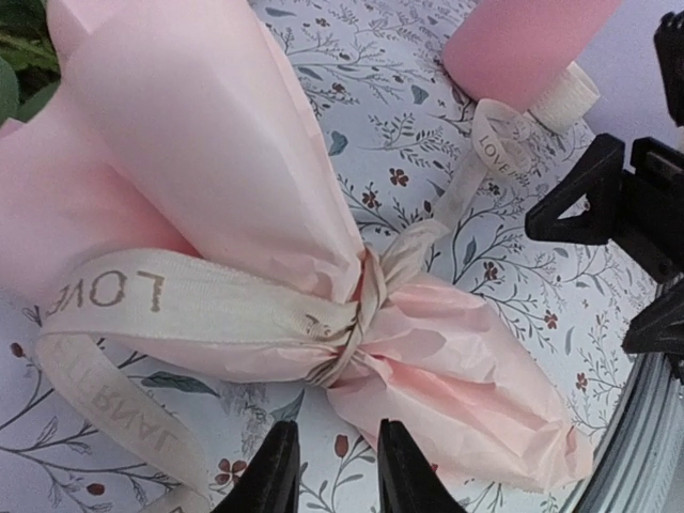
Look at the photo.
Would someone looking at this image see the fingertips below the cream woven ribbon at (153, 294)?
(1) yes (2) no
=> 1
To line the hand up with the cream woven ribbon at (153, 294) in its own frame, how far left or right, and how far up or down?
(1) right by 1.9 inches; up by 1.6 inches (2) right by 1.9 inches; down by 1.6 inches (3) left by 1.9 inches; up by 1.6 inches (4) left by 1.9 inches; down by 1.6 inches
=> 3
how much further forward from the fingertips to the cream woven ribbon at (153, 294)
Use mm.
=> 8 millimetres
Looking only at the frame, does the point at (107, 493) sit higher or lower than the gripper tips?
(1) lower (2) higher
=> 1
